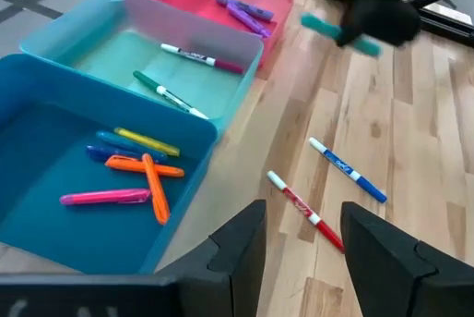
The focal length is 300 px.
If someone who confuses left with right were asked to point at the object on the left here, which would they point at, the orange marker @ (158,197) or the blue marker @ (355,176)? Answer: the blue marker
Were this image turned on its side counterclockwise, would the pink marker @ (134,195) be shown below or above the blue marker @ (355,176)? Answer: below
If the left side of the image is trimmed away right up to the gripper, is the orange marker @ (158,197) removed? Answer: yes
